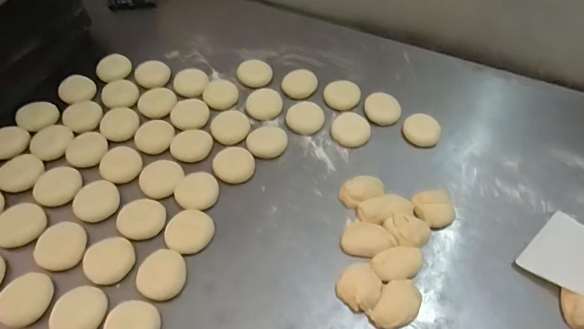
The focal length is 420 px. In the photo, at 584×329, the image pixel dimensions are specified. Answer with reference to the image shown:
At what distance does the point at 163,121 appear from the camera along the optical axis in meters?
0.723

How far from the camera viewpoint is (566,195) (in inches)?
25.85

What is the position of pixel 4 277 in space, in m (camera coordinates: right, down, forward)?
(-0.394, 0.154, 0.586)

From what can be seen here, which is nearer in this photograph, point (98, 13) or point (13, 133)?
point (13, 133)

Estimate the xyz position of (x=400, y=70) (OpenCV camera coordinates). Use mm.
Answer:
(218, -188, 823)

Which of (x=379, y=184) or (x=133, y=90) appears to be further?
(x=133, y=90)

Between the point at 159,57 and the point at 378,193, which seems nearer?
the point at 378,193

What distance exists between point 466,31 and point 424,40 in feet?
0.285

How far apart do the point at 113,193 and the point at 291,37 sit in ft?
1.634

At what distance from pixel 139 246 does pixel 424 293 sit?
15.96 inches

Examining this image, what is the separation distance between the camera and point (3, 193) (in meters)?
0.648

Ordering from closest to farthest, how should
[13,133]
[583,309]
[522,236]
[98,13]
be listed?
[583,309]
[522,236]
[13,133]
[98,13]

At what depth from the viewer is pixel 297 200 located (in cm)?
65.7

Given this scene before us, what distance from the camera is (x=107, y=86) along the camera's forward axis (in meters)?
0.782

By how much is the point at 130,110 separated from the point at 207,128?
14.4 cm

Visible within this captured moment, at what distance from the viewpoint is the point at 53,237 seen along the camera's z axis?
0.600 metres

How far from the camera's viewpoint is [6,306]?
545 mm

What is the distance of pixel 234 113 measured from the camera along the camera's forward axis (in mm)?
740

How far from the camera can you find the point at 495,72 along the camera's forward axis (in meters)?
0.823

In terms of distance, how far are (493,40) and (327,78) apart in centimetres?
35.1

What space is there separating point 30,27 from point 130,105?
0.707 ft

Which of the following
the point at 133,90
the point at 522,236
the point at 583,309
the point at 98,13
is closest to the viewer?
the point at 583,309

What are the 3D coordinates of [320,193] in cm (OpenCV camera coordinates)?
(4.6, 4.6, 66.5)
